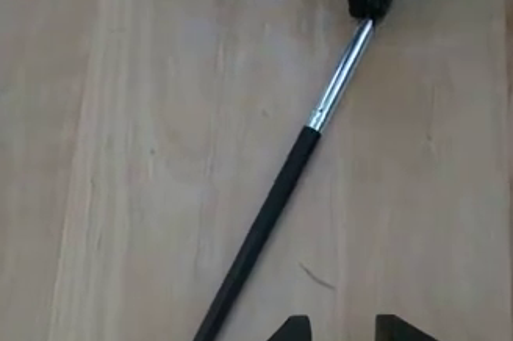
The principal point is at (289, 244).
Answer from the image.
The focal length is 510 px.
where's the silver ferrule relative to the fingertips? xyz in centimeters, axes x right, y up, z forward (0.2, 6.4, 5.5)
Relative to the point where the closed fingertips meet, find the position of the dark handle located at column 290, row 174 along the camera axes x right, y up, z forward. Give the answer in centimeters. (-0.9, 4.2, 5.1)
